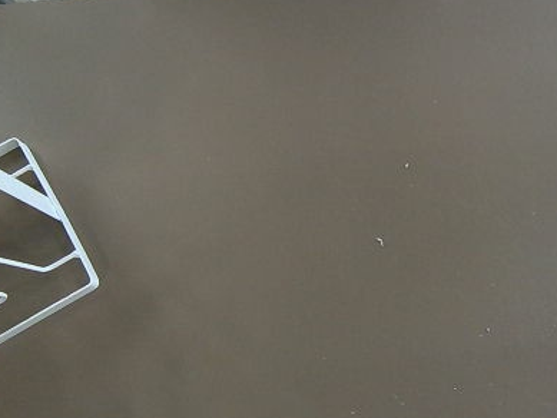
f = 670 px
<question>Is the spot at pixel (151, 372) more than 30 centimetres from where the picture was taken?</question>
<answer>Yep</answer>
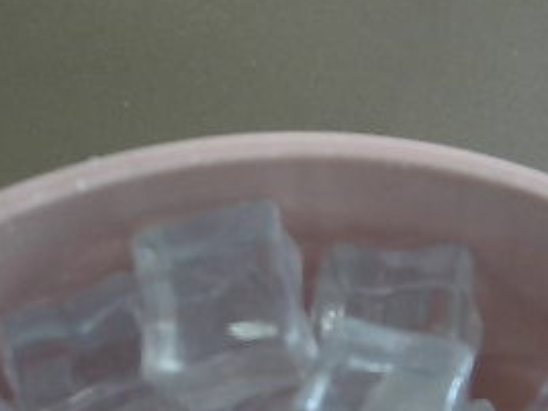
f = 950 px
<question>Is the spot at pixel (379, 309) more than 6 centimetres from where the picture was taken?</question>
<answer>Yep</answer>
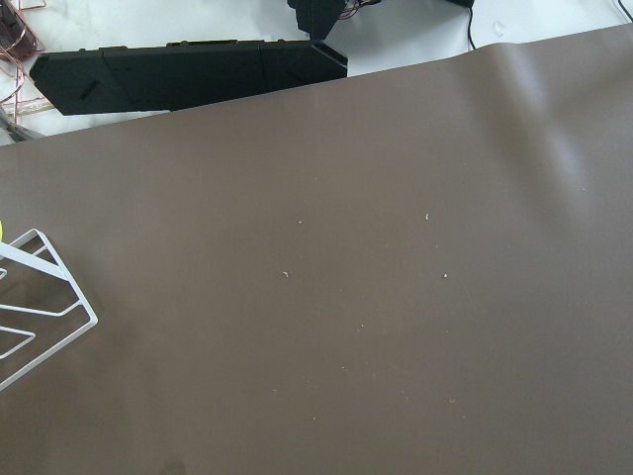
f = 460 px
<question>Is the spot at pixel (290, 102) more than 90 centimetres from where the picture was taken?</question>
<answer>Nope</answer>
